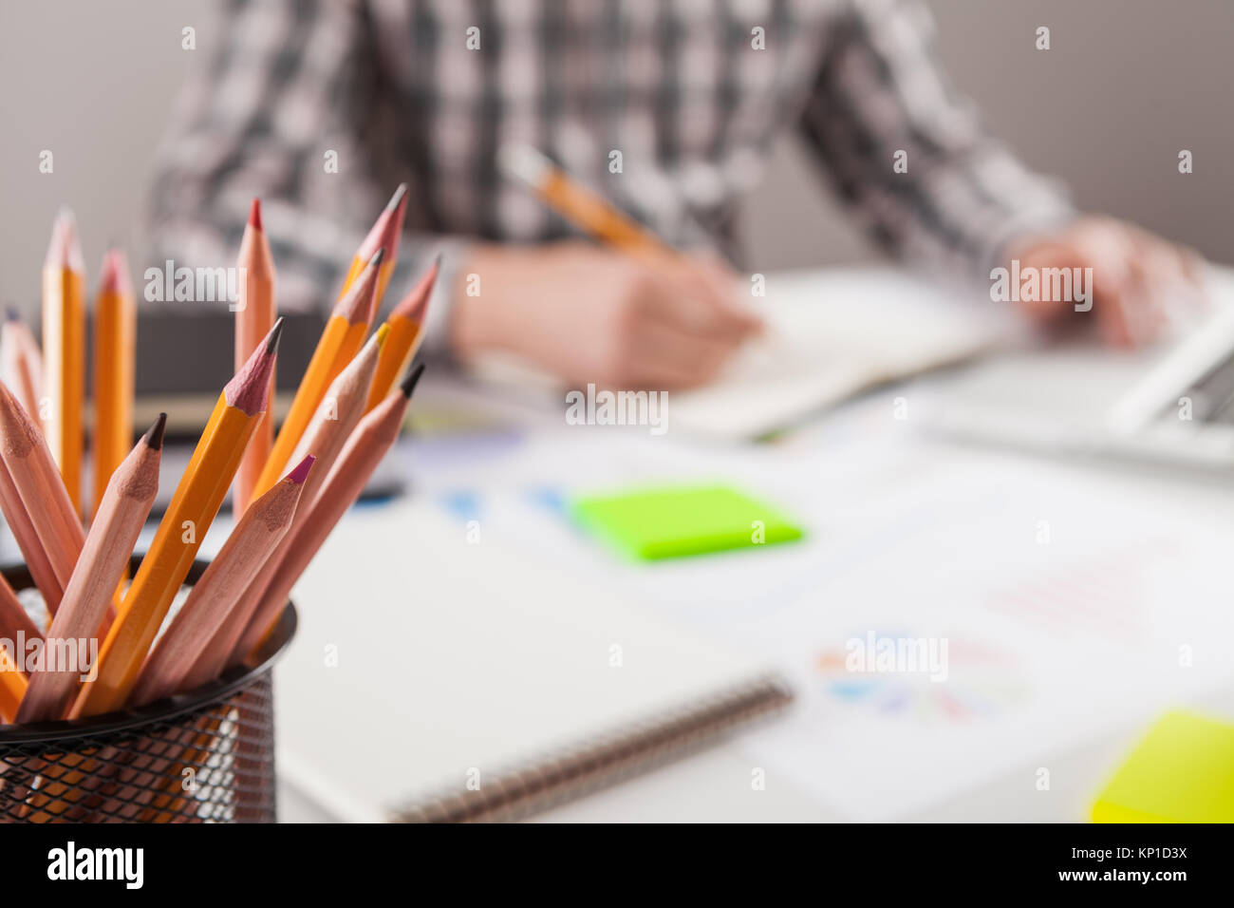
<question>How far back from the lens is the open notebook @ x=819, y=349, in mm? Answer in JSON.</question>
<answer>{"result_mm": 776}</answer>
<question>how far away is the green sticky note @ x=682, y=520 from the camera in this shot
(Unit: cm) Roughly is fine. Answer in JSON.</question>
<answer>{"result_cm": 55}</answer>
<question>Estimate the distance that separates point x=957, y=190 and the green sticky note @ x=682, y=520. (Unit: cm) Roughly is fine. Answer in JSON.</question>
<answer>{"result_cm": 55}</answer>
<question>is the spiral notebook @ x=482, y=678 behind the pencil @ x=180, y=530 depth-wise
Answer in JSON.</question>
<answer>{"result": true}</answer>
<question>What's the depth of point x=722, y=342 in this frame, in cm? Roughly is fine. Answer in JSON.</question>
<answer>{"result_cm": 73}</answer>
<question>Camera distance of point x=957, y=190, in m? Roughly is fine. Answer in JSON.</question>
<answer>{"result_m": 1.03}</answer>
